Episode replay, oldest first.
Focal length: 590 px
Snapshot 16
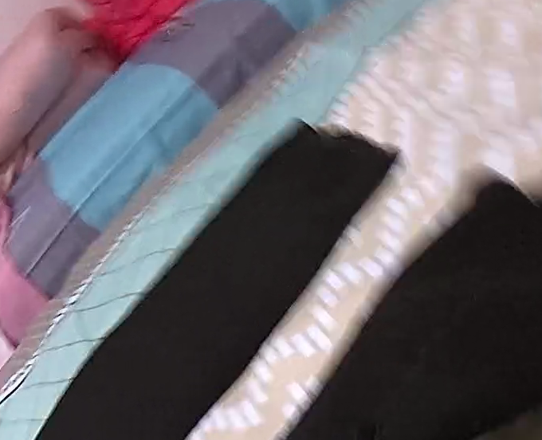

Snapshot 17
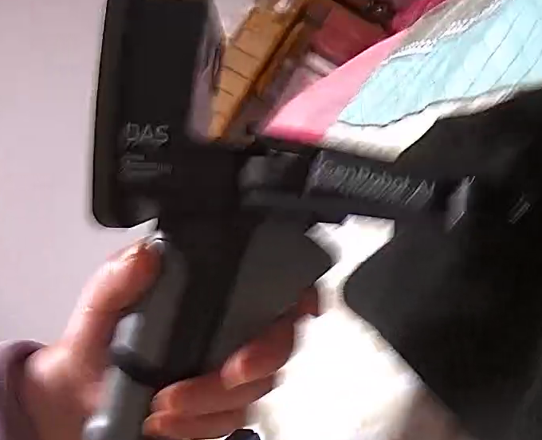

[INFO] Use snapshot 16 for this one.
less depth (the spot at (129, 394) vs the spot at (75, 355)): The spot at (129, 394).
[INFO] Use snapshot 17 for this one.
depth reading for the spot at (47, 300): 83.8 inches.
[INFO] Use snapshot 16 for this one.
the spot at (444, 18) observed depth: 12.8 inches.
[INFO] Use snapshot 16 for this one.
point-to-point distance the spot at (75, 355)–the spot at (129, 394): 3.4 inches.
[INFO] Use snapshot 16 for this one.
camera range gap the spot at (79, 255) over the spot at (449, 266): 26.6 inches.
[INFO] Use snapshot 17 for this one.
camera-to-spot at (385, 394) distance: 9.9 inches.
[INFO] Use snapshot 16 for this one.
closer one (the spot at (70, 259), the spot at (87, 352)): The spot at (87, 352).
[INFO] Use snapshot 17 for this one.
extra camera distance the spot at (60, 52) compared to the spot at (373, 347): 69.8 inches.
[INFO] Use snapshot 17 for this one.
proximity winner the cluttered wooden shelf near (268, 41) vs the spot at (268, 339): The spot at (268, 339).
